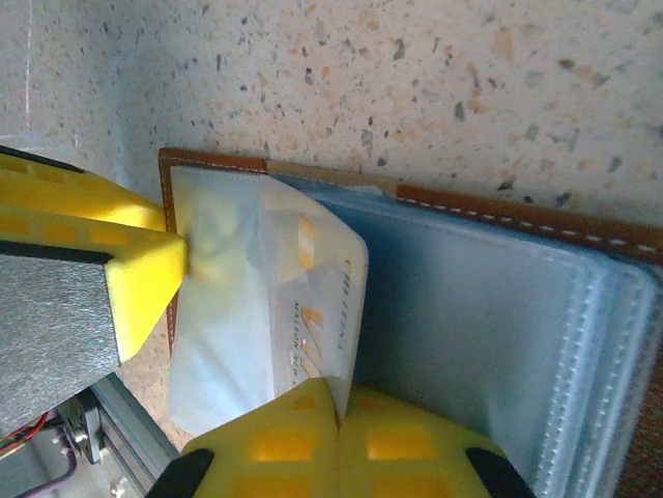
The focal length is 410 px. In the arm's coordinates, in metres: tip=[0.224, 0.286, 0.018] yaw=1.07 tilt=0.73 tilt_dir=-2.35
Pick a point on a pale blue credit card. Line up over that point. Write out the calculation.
Pale blue credit card: at (316, 274)
Spot straight below the gripper: (372, 379)
Error right in the image ≈ -0.005 m
Error up in the image ≈ 0.032 m
Image right, in the arm's axes = (cos(yaw), sin(yaw)) = (cos(1.07), sin(1.07)) = (0.480, 0.877)
Image up, in the arm's axes = (-sin(yaw), cos(yaw)) = (-0.877, 0.480)
Move = error right · image right + error up · image up = -0.005 · (0.480, 0.877) + 0.032 · (-0.877, 0.480) = (-0.030, 0.011) m
New position = tip + move = (0.224, 0.286) + (-0.030, 0.011) = (0.194, 0.297) m
Length of the move = √((-0.030)² + 0.011²) = 0.032 m
Lined up before moving (within 0.02 m)? 0.032 ≥ 0.02, so no
